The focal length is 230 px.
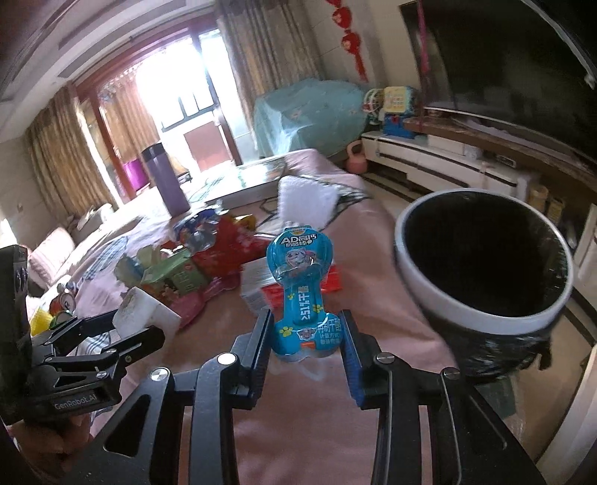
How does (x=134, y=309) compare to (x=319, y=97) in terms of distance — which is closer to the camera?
(x=134, y=309)

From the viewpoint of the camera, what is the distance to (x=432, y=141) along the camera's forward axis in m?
0.934

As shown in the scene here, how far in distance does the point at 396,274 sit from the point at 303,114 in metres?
1.671

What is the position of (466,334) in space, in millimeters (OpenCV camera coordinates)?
(114, 55, 124)

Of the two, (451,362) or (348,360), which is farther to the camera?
(451,362)

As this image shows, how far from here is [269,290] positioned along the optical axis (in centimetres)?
18.7

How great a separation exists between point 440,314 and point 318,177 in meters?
0.346

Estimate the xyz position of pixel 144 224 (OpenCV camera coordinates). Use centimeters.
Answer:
(-46.1, -9.4, 55.3)

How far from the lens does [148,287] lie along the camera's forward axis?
23.2cm

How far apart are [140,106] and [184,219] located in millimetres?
3737

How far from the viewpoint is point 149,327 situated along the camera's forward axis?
0.128 metres

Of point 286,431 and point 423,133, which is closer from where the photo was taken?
point 286,431

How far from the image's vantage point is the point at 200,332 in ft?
0.666

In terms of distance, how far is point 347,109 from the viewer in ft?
4.548

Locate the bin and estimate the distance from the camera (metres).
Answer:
[480,264], 0.250 metres

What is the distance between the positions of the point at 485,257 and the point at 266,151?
2111mm

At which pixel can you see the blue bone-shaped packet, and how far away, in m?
[304, 294], 0.120 m

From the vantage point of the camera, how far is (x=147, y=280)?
231 millimetres

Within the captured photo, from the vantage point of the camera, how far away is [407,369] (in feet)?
0.221
